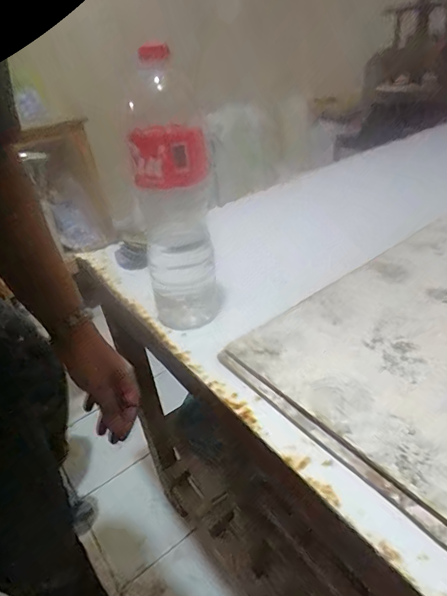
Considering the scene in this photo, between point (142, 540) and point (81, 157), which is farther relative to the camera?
point (142, 540)

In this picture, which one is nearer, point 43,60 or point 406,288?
point 43,60

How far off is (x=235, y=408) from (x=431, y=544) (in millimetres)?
195

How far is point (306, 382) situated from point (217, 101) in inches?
12.11

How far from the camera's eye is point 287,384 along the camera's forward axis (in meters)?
0.402

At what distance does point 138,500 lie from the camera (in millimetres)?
1168

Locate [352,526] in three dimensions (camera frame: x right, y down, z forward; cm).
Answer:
(9.8, 17.3, 29.9)

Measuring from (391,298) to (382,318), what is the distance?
0.052 meters

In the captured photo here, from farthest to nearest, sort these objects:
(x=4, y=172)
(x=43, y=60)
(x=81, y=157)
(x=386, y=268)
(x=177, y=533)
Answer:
(x=177, y=533)
(x=386, y=268)
(x=81, y=157)
(x=43, y=60)
(x=4, y=172)

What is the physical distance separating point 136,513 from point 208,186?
3.409ft

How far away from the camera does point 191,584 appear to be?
100.2 cm

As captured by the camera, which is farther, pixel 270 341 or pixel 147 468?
pixel 147 468

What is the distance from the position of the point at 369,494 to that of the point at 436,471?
2.23 inches

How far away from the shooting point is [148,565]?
1.047 m

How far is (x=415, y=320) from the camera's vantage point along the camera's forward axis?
1.557 feet

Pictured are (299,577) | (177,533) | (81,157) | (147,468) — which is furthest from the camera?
(147,468)

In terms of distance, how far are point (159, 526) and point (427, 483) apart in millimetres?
1005

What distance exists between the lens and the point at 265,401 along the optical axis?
411 millimetres

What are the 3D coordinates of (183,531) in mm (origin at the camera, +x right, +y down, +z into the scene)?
(-111, 644, 1092)

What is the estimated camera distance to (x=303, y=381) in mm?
408

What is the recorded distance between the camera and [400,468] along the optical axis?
12.65 inches

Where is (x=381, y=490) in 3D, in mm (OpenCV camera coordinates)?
(126, 154, 317)

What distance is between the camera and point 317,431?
367 millimetres
